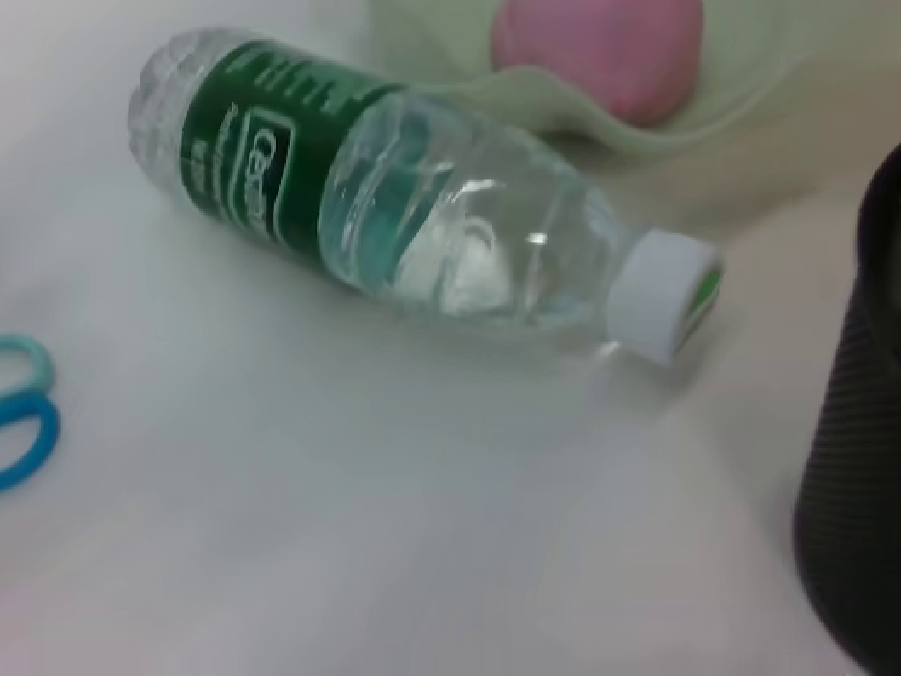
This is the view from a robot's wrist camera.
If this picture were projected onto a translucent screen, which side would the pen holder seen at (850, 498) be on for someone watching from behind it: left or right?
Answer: left
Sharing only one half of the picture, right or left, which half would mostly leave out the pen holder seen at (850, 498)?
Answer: left
